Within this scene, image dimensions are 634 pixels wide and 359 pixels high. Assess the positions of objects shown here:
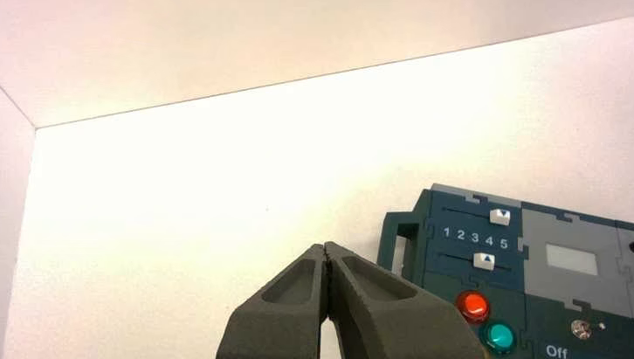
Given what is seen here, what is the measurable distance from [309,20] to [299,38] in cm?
3.3

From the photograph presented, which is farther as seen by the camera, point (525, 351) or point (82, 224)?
point (82, 224)

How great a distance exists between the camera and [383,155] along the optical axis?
22.52 inches

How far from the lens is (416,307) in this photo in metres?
0.084

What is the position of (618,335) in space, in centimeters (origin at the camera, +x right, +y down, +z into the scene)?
(28.4, 14.8, 36.1)

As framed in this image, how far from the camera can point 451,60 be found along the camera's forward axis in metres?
0.689

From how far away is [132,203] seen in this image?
20.23 inches

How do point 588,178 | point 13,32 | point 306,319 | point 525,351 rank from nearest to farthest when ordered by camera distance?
point 306,319, point 525,351, point 13,32, point 588,178

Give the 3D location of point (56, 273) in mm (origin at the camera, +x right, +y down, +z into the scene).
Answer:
(-330, 120, 457)

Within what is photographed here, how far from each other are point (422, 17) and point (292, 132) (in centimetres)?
28.1

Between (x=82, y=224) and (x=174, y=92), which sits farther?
(x=174, y=92)

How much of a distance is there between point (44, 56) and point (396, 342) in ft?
1.960

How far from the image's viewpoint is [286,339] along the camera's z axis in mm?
72

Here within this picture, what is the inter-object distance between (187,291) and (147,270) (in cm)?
6.1

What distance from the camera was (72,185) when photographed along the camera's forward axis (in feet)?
1.729

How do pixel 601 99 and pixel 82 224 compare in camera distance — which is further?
pixel 601 99

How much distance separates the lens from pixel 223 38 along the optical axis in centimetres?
54.9

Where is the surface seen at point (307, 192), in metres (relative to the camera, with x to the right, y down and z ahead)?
(-0.013, 0.019, 0.534)

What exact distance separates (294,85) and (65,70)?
0.340 m

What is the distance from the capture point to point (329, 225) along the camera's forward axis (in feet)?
1.662

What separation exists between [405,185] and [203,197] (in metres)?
0.285

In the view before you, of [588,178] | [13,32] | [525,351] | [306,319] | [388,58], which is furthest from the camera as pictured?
[388,58]

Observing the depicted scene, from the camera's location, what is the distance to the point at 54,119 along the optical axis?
1.878 ft
